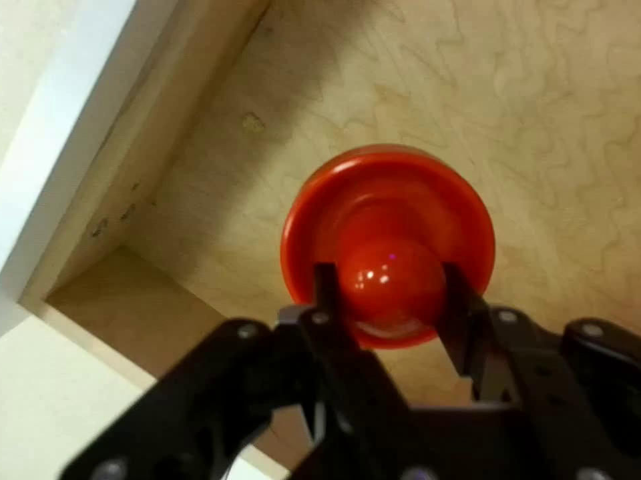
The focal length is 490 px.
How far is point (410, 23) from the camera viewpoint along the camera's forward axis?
27.3 centimetres

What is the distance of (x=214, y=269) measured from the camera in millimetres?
340

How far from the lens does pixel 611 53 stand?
0.269 metres

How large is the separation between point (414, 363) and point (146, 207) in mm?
215

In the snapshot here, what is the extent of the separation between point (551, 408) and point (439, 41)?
0.234 m

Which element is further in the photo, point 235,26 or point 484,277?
point 235,26

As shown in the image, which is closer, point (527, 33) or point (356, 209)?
point (356, 209)

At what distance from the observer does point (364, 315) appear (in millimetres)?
154

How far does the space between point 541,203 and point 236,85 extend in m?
0.196

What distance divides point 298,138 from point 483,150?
0.358 feet

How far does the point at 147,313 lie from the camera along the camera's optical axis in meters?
0.303

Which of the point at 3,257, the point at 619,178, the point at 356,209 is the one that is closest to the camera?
the point at 356,209

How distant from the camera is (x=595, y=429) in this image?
0.269 feet

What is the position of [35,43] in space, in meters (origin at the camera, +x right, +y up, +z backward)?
(-0.185, 0.128, -0.308)

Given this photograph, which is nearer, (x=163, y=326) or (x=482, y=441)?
(x=482, y=441)

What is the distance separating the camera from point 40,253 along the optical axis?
0.237 meters

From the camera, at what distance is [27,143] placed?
0.189 m

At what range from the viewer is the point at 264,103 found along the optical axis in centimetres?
29.5

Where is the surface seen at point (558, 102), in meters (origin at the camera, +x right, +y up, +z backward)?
(0.131, 0.076, -0.280)

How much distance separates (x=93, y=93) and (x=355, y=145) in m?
0.159

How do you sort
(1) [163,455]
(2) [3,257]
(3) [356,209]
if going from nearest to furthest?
(1) [163,455]
(3) [356,209]
(2) [3,257]

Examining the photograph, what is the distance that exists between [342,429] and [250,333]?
3.9 cm

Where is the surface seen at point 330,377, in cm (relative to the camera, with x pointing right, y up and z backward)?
(0.2, -2.7, -9.5)
